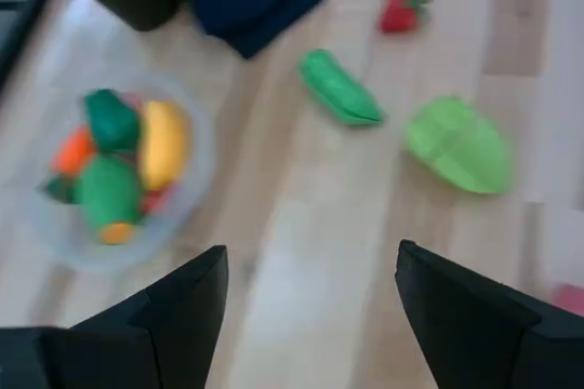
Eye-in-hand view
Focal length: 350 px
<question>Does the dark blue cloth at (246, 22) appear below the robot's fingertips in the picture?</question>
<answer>no</answer>
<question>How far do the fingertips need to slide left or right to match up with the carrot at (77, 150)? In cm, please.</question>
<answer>19.7 cm left</answer>
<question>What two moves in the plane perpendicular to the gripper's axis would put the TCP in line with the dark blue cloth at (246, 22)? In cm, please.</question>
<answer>4.2 cm left and 10.2 cm up</answer>
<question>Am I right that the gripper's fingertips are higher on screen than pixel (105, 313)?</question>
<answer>yes</answer>
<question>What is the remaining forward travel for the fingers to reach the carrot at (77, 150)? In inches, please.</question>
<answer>about 8.7 in</answer>
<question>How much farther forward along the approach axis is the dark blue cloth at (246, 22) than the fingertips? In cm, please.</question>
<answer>about 29.1 cm</answer>
